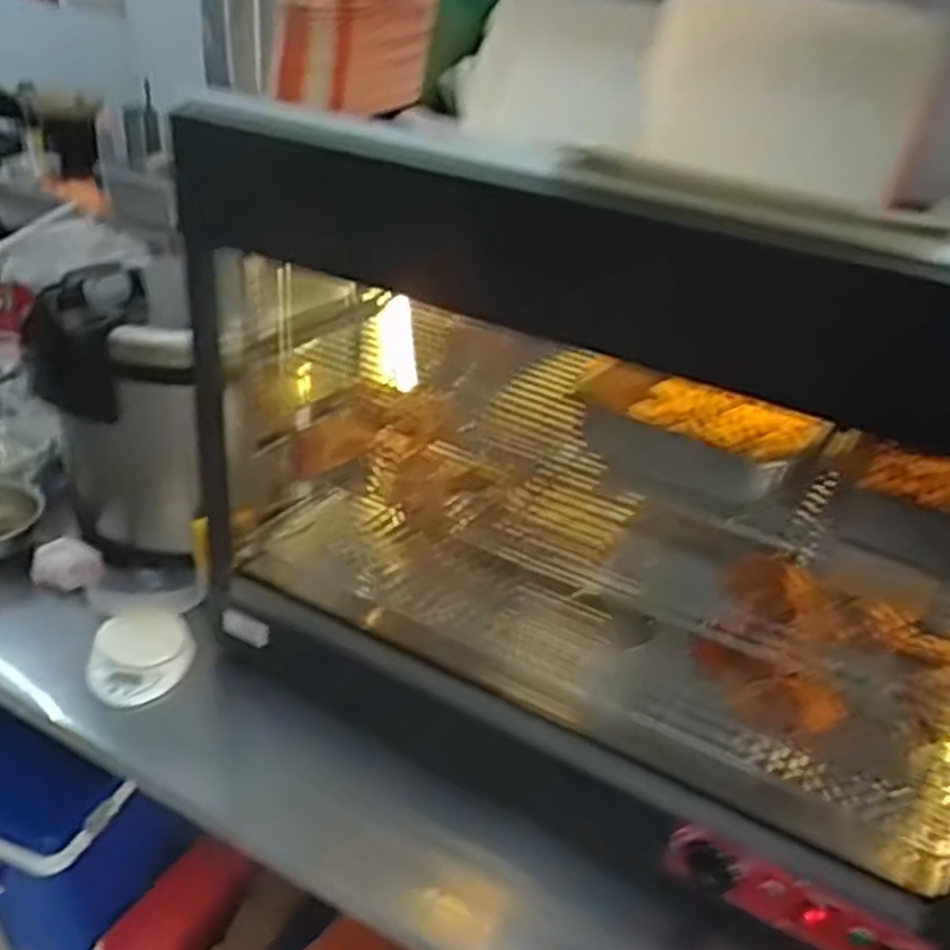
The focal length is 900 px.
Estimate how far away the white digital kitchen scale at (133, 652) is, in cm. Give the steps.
Opposite edges: (88, 657), (193, 657)
True size ≈ 13.3 cm
Apparent size = 193 - 88 = 105 px
Distance = focal length · true size / apparent size = 900 · 13.3 / 105 = 114.0 cm
